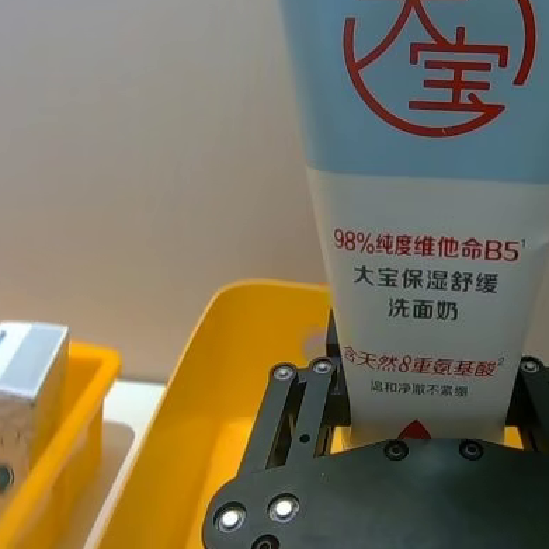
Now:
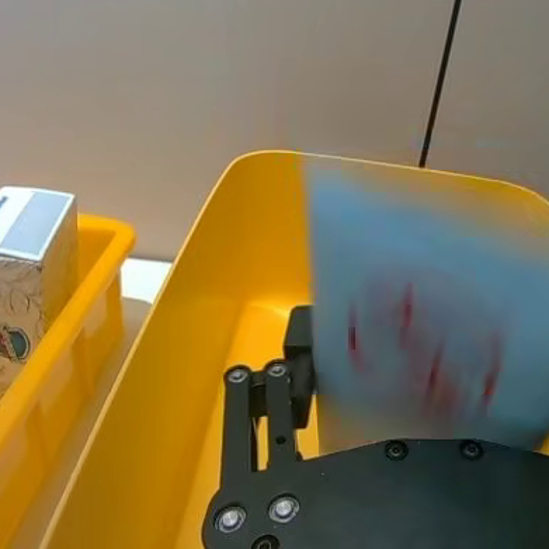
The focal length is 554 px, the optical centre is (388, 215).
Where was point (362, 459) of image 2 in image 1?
on the gripper
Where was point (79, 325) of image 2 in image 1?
[65, 457]
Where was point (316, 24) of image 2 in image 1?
[296, 169]
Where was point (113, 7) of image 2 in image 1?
[115, 155]
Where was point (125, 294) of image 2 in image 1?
[109, 421]
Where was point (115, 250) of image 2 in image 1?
[102, 378]
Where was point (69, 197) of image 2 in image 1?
[63, 330]
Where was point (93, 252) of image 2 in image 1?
[80, 382]
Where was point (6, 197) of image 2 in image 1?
[5, 332]
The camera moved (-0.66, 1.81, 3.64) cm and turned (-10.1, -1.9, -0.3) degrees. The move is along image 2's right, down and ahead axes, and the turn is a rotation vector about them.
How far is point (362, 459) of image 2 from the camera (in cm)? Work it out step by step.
Match in image 1: it moves with the camera, so can't triangulate
Depth by eye ≈ 11.7 cm
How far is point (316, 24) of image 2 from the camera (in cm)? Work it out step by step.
Match in image 1: (296, 169)
Lens distortion: small
With the camera's turn undone = (296, 169) rotated by (10.1, 1.9, 0.3) degrees = (313, 68)
Parallax in y = 68 - 24 = 44 px
Pixels from centre = 68 - 215 = -147 px
Depth = (focal length · move down - pixels from centre · move ahead) / parallax = (554 · 1.81 - (-147) · 3.64) / 44 = (1002.74 - (-535.08)) / 44 = 1537.82 / 44 = 35.0 cm
